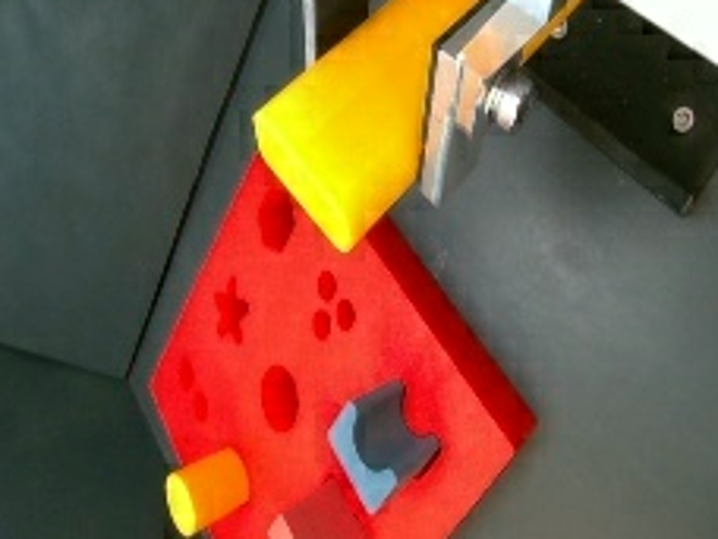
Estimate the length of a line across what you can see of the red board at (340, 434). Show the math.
Actual size ≈ 24.7 cm
Endpoints: (184, 306), (451, 526)
Size in the image = √((451 − 184)² + (526 − 306)²) = 346 px
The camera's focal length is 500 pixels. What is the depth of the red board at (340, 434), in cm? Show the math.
Depth = focal length × actual size / size in the image = 500 × 24.7 / 346 = 35.7 cm
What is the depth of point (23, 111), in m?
0.429
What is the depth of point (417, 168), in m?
0.144
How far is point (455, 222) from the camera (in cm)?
33.0
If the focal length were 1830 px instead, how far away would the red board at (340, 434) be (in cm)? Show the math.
Depth = focal length × actual size / size in the image = 1830 × 24.7 / 346 = 130.6 cm
